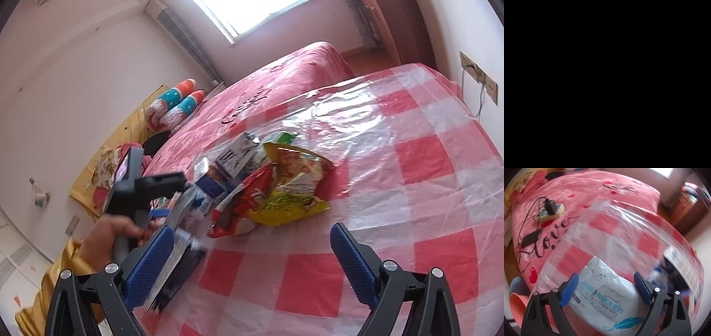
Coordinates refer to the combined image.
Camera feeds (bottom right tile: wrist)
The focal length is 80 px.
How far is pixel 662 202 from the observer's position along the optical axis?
4.775 ft

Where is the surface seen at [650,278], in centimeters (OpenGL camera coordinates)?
(8.4, -4.9, -12.8)

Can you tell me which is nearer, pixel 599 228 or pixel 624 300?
pixel 624 300

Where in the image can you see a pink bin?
(515,303)

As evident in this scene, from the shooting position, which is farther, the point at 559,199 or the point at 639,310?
the point at 559,199

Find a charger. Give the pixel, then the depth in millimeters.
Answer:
[550, 210], 251 millimeters

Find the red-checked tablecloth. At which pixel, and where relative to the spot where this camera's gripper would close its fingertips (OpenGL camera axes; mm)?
[605,222], offset (-3, 102, -40)

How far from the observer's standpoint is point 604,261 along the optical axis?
0.134 meters

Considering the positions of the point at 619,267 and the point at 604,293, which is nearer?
the point at 604,293

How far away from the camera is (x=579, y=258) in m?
0.132

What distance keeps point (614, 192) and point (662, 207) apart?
6.207ft

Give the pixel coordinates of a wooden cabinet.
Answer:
(687, 204)

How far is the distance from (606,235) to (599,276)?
86mm

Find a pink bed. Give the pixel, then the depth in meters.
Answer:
[581,191], 0.411 meters

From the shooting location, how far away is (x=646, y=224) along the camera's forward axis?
0.604ft

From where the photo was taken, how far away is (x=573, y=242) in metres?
0.143

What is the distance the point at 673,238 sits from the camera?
17.9cm

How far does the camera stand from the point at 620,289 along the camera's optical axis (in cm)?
8.6

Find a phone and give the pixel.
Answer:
(530, 239)

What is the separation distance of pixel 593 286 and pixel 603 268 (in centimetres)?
2.9

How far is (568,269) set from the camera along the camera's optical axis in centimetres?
12.2

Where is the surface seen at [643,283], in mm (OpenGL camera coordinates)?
(44, -37, -81)

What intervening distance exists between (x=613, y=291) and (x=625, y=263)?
2.48 inches
